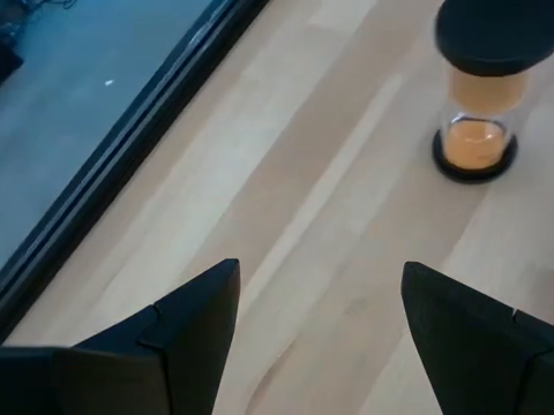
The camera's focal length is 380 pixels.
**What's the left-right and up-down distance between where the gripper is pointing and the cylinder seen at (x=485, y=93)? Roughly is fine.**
right by 73 millimeters; up by 49 millimeters

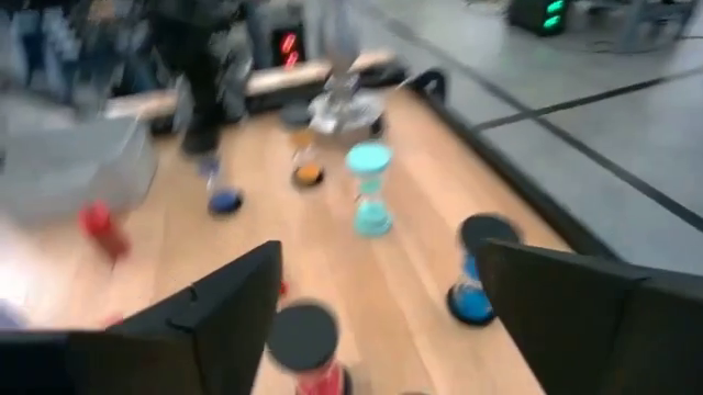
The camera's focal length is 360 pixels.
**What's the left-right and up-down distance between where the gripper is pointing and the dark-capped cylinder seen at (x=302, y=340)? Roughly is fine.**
left by 40 millimeters; down by 103 millimeters

